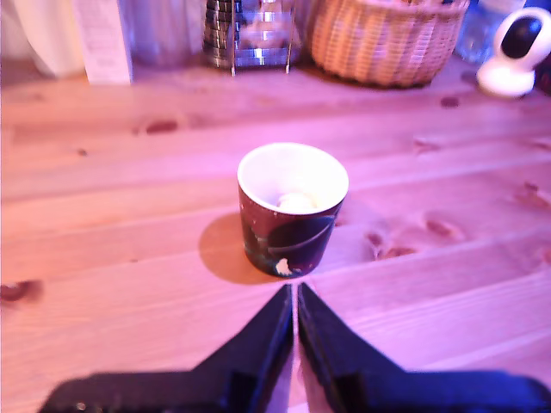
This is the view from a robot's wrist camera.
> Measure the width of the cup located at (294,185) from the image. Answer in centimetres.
The span of the cup located at (294,185) from edge to edge is 6.9 centimetres.
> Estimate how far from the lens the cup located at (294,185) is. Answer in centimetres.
The range from the camera to the cup located at (294,185) is 33.3 centimetres.
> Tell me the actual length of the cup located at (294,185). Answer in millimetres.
The longest side of the cup located at (294,185) is approximately 107 millimetres.
